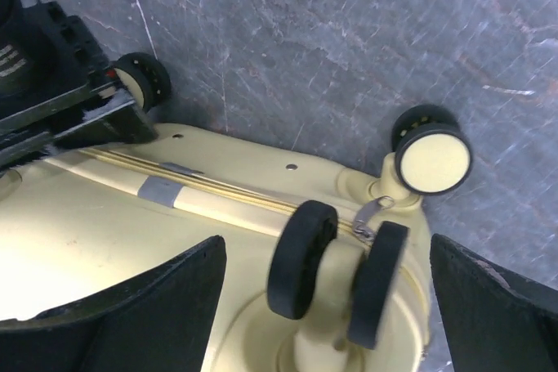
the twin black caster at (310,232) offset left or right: Left: 7 mm.
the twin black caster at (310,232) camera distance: 145 mm.
